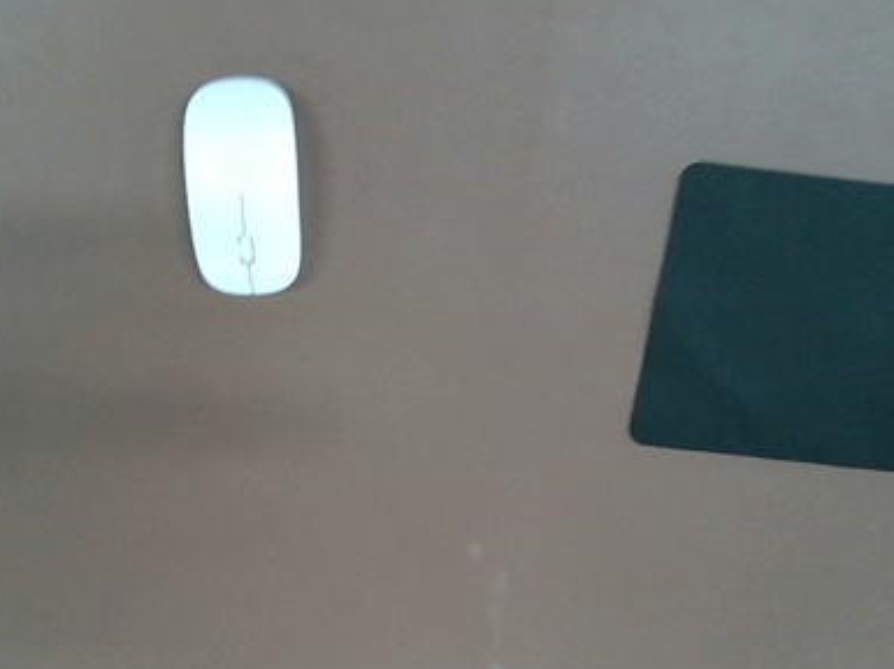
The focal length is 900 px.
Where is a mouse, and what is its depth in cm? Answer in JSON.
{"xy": [240, 117], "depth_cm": 46.4}
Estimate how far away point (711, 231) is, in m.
0.49
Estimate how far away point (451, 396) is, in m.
0.52
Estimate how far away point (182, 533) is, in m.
0.55
